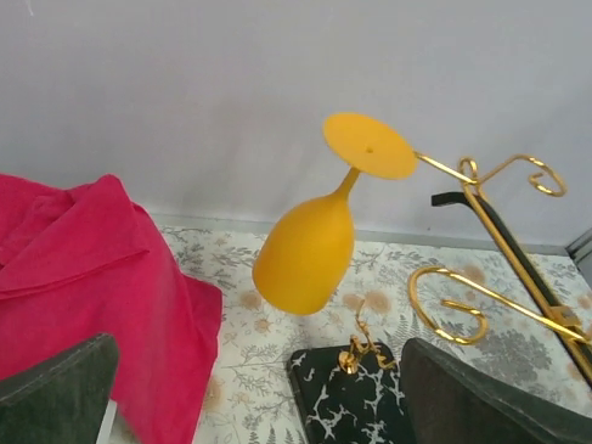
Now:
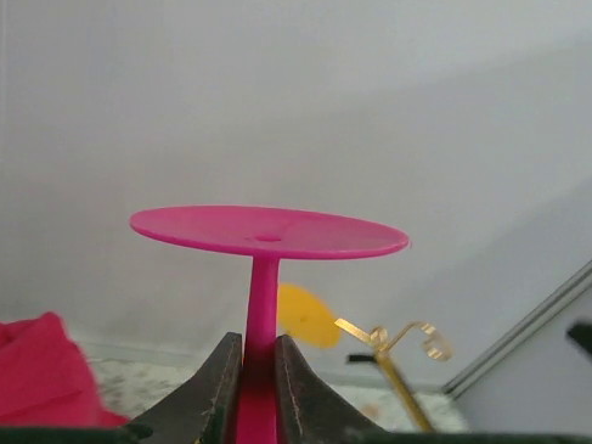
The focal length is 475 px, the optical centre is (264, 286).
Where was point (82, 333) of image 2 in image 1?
[160, 206]
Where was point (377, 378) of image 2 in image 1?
[480, 239]
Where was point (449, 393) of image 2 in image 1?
[570, 254]
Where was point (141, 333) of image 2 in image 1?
[216, 201]
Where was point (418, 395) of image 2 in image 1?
[533, 256]
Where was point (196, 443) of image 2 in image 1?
on the gripper
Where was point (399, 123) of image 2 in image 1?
out of view
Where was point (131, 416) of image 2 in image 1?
[212, 282]
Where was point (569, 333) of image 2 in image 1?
out of view
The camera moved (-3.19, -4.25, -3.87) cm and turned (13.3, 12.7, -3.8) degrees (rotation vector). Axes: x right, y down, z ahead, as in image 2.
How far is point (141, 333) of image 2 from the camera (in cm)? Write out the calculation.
Match in image 1: (216, 201)
Lens distortion: small
Without the rotation = (216, 201) rotated by (-13.3, -12.7, 3.8) degrees = (109, 305)
Disparity in x = 109 - 141 = -32 px
Pixels from centre = 109 - 264 = -155 px
Depth = (focal length · move right - pixels from centre · move ahead) / disparity = (475 · (-3.19) - (-155) · (-3.87)) / (-32) = (-1515.25 - 599.85) / (-32) = -2115.1 / (-32) = 66.1 cm
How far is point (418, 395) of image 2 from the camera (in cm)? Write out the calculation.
Match in image 1: (533, 256)
Lens distortion: small
Without the rotation = (533, 256) rotated by (-13.3, -12.7, 3.8) degrees = (408, 378)
Disparity in y = 378 - 395 = -17 px
Pixels from centre = 378 - 286 = 92 px
Depth = (focal length · move down - pixels from centre · move ahead) / disparity = (475 · (-4.25) - 92 · (-3.87)) / (-17) = (-2018.75 - (-356.04)) / (-17) = -1662.71 / (-17) = 97.8 cm
